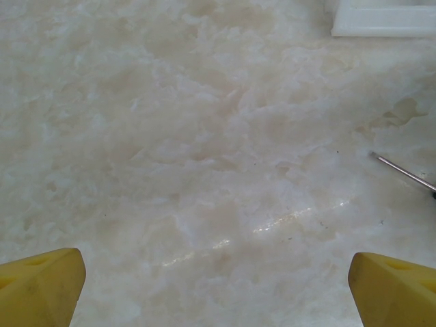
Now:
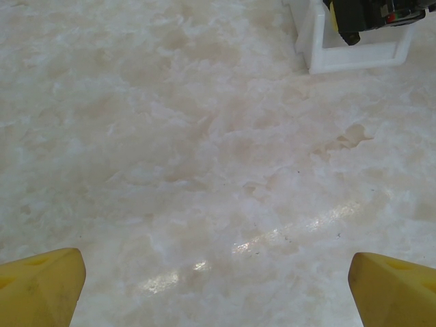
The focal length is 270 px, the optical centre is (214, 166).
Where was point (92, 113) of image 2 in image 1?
[115, 87]
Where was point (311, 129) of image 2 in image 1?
[354, 104]
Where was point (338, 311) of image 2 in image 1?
hidden
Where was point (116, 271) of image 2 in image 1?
[141, 252]
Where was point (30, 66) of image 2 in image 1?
[51, 38]
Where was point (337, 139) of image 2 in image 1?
[384, 115]
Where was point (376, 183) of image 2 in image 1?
[429, 166]
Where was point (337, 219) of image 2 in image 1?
[381, 204]
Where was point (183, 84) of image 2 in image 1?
[211, 55]
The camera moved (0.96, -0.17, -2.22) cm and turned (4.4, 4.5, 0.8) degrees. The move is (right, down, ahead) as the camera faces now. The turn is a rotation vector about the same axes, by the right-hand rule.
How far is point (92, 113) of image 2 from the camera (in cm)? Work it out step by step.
In image 1: (115, 87)
Lens distortion: small
Corrected for the turn = (115, 87) rotated by (-4.4, -4.5, -0.8) degrees = (91, 108)
Shift in y = 108 - 113 = -5 px, too small to triangulate
Depth by eye ~ 35.6 cm
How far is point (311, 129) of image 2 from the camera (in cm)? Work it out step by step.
In image 1: (354, 104)
Lens distortion: small
Corrected for the turn = (354, 104) rotated by (-4.4, -4.5, -0.8) degrees = (326, 126)
Shift in x = 326 - 311 = 15 px
Pixels from centre = 326 - 214 = 112 px
Depth = (focal length * move right - pixels from centre * move ahead) / shift = (270 * 0.96 - 112 * (-2.22)) / 15 = (259.2 - (-248.64)) / 15 = 507.84 / 15 = 33.9 cm
